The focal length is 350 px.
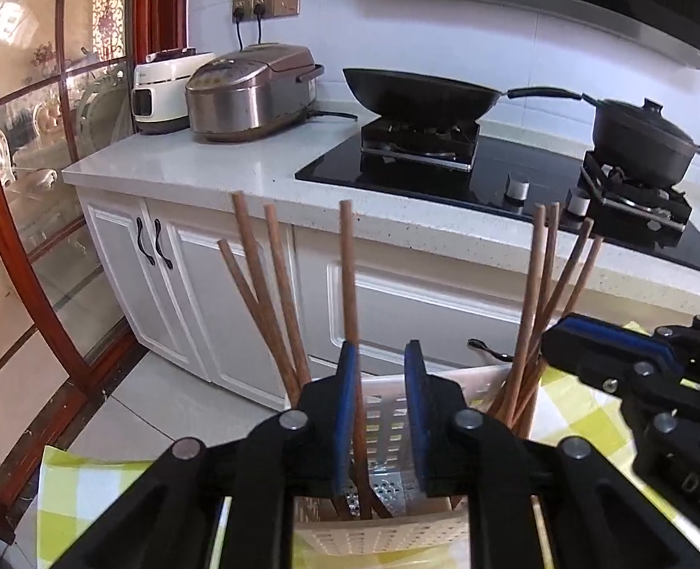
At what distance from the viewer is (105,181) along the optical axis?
0.64 m

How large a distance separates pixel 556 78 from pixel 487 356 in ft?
2.40

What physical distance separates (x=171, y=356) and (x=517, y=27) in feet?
4.69

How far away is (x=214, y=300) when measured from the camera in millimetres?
760

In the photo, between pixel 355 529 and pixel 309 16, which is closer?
pixel 355 529

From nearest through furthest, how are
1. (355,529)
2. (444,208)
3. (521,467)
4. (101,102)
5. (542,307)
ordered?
(521,467)
(355,529)
(542,307)
(444,208)
(101,102)

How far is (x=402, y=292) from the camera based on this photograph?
54.5cm

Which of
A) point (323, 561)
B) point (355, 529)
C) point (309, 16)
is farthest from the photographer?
point (309, 16)

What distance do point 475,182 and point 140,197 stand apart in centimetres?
67.0

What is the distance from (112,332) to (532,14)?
5.930 ft

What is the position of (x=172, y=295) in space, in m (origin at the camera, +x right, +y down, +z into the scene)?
(-0.456, 0.031, 0.824)

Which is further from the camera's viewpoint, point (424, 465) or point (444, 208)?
point (444, 208)

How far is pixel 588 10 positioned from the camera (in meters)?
0.47

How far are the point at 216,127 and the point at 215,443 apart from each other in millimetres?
901

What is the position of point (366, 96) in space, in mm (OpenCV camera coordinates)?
(24, -334, 565)

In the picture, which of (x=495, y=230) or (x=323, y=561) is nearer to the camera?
(x=323, y=561)

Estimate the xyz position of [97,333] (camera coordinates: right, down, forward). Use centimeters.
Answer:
(-104.0, 21.2, 116.6)

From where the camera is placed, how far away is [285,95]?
0.73m

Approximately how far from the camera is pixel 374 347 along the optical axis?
2.117 ft

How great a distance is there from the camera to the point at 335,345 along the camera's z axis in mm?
683

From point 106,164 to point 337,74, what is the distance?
2.273 ft

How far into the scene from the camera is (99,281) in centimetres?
114.4

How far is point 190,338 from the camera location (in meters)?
0.93
